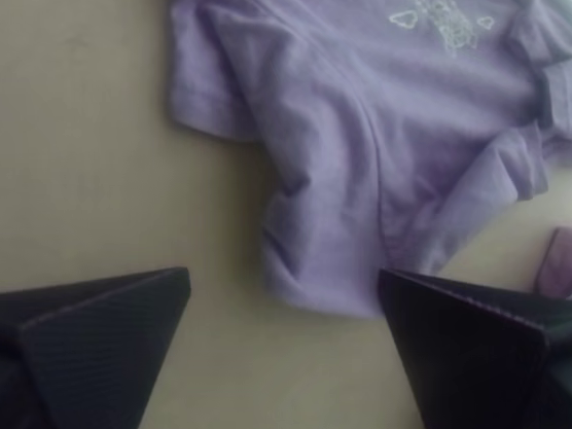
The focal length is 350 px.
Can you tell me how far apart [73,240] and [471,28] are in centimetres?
28.7

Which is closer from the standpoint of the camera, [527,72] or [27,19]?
[27,19]

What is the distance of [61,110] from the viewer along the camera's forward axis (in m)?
0.158

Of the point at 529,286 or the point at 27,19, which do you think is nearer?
the point at 27,19

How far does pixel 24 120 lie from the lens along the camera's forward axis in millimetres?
153

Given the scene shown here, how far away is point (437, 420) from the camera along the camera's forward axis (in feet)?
0.240

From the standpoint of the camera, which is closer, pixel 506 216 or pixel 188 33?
pixel 188 33

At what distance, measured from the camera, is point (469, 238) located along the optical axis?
7.03 inches

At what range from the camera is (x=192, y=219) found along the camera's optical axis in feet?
0.569

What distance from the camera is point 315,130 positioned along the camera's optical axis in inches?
6.37

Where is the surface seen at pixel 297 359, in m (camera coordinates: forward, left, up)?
(0.186, -0.006, -0.081)

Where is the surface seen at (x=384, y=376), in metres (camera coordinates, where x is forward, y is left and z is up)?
(0.197, -0.060, -0.101)

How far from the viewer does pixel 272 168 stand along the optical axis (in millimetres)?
180

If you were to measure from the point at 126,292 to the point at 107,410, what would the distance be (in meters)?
0.029

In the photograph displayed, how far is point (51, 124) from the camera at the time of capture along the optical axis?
157 millimetres

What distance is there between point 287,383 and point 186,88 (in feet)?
0.556

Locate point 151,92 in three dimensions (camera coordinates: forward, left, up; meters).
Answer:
(0.166, 0.070, 0.063)

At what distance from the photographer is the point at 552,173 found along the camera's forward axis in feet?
0.717

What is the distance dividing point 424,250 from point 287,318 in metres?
0.081

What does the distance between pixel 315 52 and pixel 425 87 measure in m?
0.074

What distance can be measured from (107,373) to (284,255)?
0.109 m
